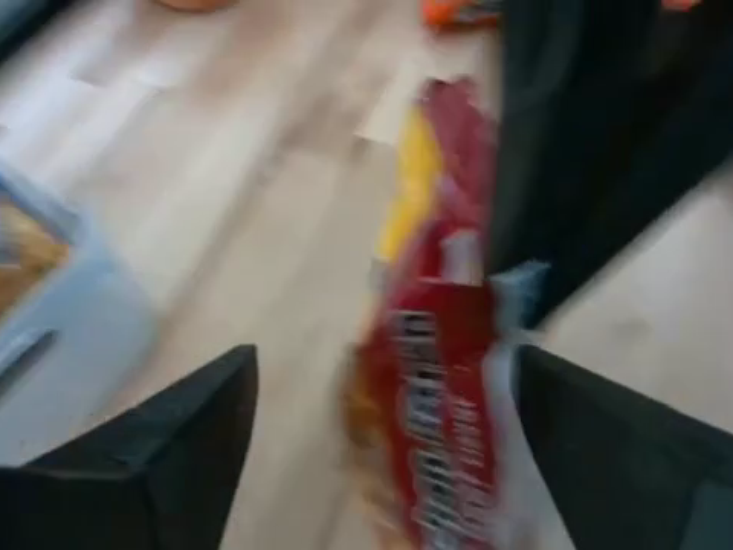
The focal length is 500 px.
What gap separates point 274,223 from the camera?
0.858ft

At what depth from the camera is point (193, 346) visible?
0.227 meters

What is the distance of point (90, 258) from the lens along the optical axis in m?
0.176

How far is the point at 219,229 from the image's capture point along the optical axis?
261 mm

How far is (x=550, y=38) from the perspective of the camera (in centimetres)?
7.7

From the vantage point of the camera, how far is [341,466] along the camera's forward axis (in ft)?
0.650

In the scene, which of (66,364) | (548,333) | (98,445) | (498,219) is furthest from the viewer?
(548,333)

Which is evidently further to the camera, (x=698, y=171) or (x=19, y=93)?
(x=19, y=93)

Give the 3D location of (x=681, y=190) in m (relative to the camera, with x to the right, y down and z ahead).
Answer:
(0.048, -0.013, 0.078)

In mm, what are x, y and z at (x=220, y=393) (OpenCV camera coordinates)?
(-24, 19, 80)

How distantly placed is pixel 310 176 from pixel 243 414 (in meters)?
0.202

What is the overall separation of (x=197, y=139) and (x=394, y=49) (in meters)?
0.142

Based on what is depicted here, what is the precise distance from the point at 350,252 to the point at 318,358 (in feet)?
0.189

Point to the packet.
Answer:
(437, 413)

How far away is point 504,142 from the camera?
0.086 meters

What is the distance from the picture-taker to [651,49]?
7.4 cm

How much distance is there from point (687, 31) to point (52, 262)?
0.226 metres

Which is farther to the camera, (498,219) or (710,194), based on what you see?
(710,194)
